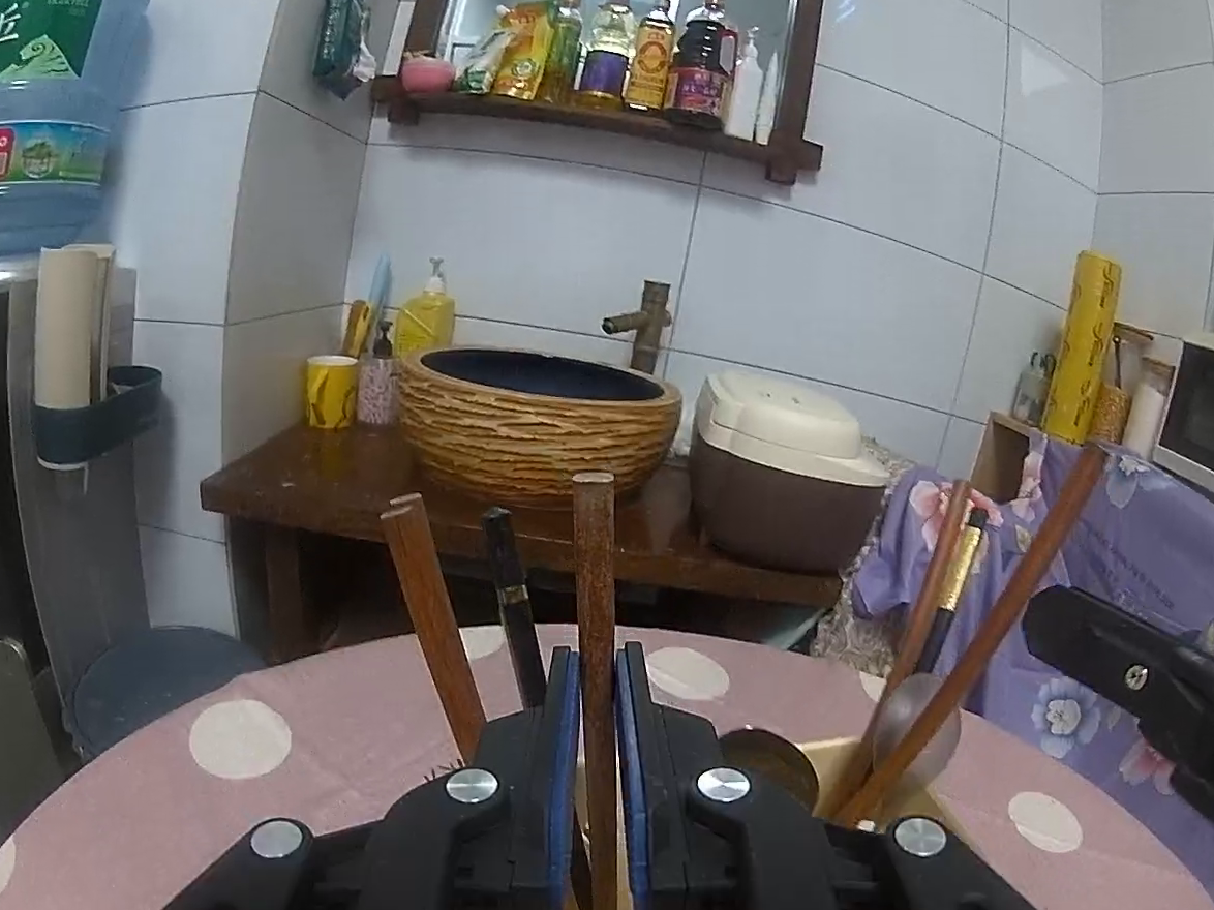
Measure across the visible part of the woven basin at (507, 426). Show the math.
Physical span ≈ 32.7 cm
Opposite edges: (403, 415), (670, 440)
Span in pixels = sqrt((670 - 403)^2 + (440 - 415)^2) = 268 px
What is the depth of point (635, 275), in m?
1.030
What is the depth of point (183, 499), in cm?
73.2
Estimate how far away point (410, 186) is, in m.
0.964
